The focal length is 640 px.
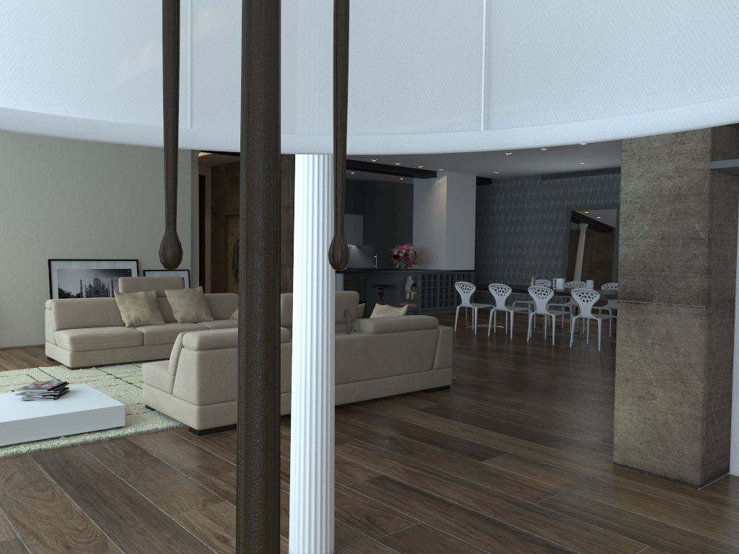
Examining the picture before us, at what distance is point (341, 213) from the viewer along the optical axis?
269 millimetres

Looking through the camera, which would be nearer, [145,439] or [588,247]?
[145,439]

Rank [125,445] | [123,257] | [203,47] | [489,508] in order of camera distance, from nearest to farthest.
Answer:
[203,47] < [489,508] < [125,445] < [123,257]

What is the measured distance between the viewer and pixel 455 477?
3.64 m

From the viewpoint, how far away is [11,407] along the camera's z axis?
4348 millimetres

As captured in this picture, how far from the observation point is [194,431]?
442 centimetres

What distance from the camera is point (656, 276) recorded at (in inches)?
144

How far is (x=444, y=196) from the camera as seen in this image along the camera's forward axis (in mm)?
13381

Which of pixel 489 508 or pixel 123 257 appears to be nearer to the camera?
pixel 489 508

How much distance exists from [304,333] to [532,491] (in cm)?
169

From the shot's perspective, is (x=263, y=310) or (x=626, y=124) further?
(x=626, y=124)

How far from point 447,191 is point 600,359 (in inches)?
248

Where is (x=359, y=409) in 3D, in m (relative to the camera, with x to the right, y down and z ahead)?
(-0.08, 1.07, 5.19)

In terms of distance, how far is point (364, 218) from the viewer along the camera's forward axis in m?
15.4

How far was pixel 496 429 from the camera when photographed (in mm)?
4648

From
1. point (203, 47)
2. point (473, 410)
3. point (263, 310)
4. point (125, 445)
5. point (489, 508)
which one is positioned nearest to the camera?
point (263, 310)

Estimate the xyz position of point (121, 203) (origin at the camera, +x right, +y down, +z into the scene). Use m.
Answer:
(-3.50, -1.03, 9.03)

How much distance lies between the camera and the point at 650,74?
487mm

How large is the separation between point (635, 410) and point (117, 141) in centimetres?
378

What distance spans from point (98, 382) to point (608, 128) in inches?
245

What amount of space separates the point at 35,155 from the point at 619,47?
9.13 metres

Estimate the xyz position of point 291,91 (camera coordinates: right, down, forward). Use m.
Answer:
(-0.07, -0.17, 0.60)

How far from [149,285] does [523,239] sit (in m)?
8.77
